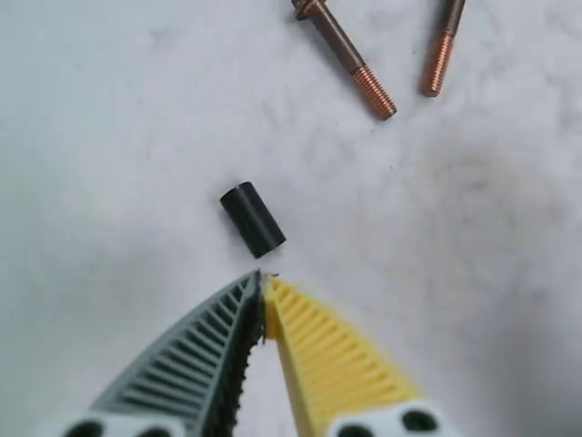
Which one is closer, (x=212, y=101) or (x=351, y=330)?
(x=351, y=330)

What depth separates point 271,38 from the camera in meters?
0.210

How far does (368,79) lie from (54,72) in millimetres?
164

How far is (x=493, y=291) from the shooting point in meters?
0.198

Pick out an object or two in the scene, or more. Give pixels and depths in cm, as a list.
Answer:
- loose black sleeve (253, 219): 19.4 cm

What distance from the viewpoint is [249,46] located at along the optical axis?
0.690ft

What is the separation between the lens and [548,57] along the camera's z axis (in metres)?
0.200

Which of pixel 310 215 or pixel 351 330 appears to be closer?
pixel 351 330

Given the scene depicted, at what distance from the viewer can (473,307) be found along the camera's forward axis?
0.652 ft

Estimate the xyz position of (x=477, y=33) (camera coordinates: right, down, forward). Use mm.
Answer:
(91, -91, 202)

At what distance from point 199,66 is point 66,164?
8.6 centimetres

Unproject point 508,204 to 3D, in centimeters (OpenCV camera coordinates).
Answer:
(10.4, -0.7, 19.9)

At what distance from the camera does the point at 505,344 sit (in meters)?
0.197

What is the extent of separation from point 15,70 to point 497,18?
25.0cm

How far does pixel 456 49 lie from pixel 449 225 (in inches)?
3.41

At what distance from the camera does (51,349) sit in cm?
21.4

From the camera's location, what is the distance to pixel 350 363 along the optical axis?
94mm
